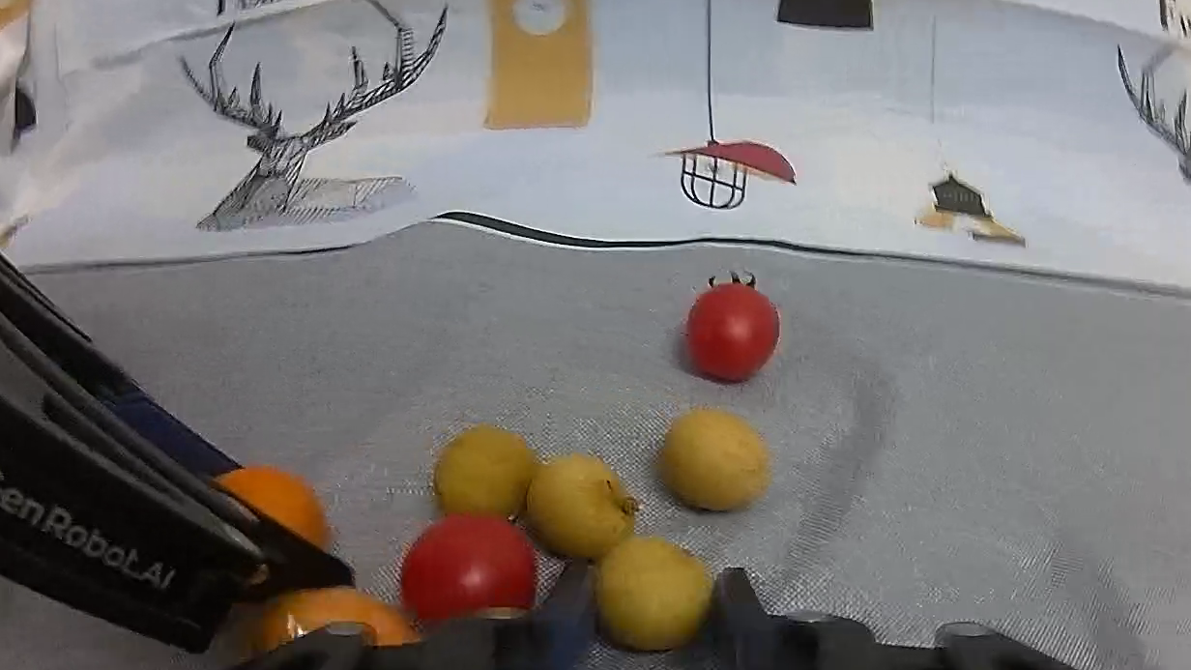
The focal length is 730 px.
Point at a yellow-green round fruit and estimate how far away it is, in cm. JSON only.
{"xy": [652, 586], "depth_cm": 13.5}
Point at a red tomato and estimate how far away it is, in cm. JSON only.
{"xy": [469, 564], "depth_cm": 14.7}
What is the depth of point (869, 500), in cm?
18.9
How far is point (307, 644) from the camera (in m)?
0.083
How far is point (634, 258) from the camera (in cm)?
28.1
